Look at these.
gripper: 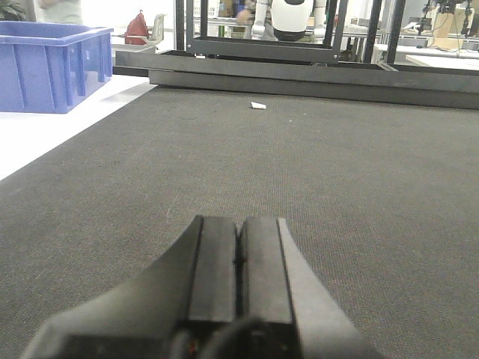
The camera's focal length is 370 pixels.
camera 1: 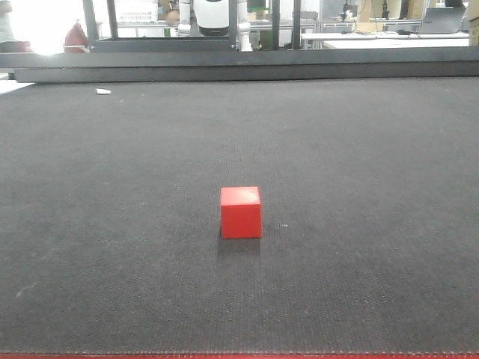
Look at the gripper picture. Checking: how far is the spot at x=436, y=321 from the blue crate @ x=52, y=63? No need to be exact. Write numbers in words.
eighty centimetres
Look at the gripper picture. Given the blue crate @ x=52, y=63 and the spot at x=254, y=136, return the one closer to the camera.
the spot at x=254, y=136
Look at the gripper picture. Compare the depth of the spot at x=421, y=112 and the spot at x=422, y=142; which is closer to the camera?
the spot at x=422, y=142
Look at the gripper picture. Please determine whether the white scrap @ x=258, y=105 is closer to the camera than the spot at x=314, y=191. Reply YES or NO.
NO
